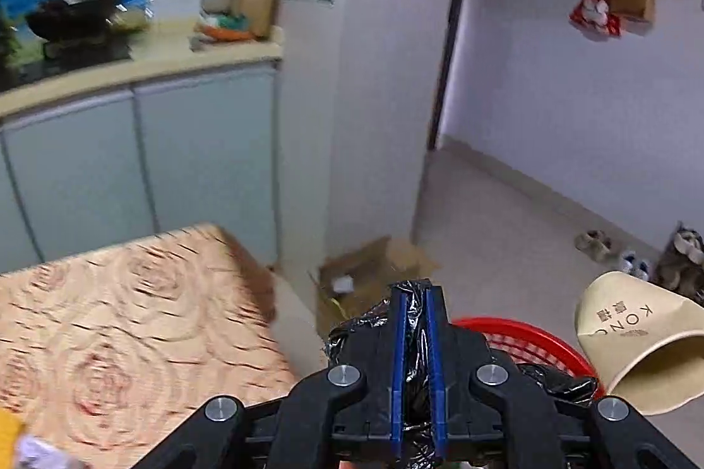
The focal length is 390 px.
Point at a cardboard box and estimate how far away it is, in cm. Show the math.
Location: (387, 260)
Edges: (317, 304), (415, 246)
Apparent size = sqrt((415 - 317)**2 + (304 - 246)**2) = 114 px
Real size ~ 33.3 cm
Distance = focal length * real size / apparent size = 390 * 33.3 / 114 = 113.9 cm
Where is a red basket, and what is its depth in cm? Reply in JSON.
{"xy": [525, 343], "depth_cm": 36.7}
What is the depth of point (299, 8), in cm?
79.9
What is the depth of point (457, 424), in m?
0.067
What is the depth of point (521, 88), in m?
1.986
